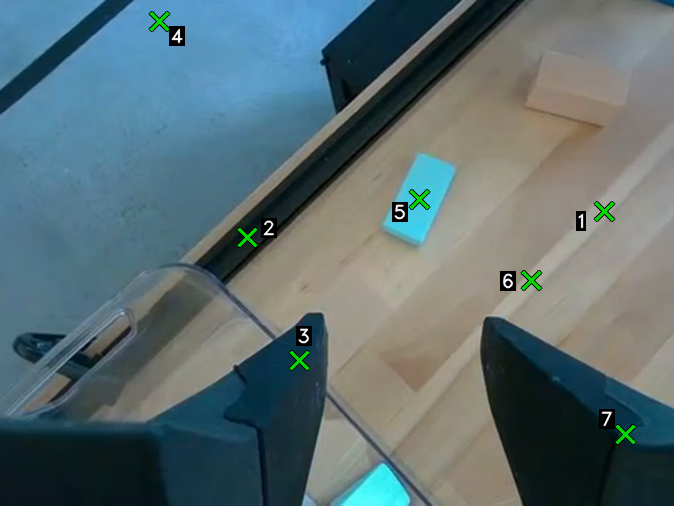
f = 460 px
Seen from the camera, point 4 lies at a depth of 138.7 cm.
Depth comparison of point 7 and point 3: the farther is point 3.
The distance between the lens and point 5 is 31.9 cm.
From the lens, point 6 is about 30.7 cm away.
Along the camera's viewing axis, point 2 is 33.0 cm out.
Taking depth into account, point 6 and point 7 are 27.2 cm apart.
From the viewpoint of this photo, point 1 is 31.3 cm away.
